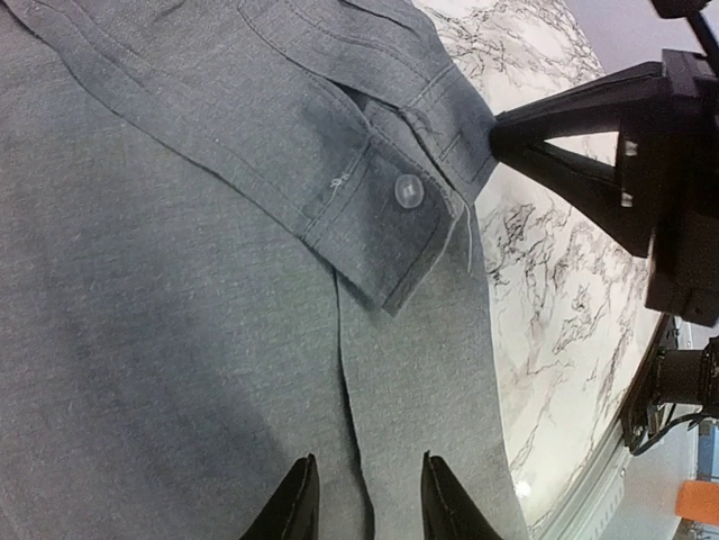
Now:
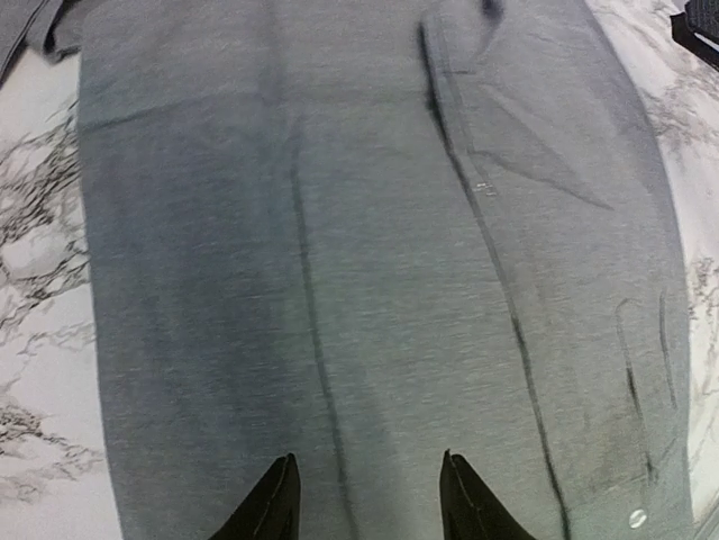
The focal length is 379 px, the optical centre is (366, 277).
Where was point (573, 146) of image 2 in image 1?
[273, 81]
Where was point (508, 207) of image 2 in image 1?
[147, 178]
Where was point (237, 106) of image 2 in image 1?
out of view
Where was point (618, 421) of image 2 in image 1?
[361, 435]
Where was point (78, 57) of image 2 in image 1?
out of view
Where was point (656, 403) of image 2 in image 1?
[432, 403]
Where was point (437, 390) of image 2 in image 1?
[71, 416]
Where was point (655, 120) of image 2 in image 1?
[448, 43]
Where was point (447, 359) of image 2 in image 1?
[74, 379]
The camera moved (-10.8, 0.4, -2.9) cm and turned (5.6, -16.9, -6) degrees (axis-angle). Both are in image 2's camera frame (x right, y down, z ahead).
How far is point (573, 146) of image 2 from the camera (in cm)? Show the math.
Match in image 1: (273, 81)
Lens distortion: too large to triangulate
Depth by eye ≈ 19.2 cm
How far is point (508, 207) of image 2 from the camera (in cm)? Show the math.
Match in image 1: (147, 178)
Lens distortion: too large to triangulate
Depth by eye ≈ 17.4 cm
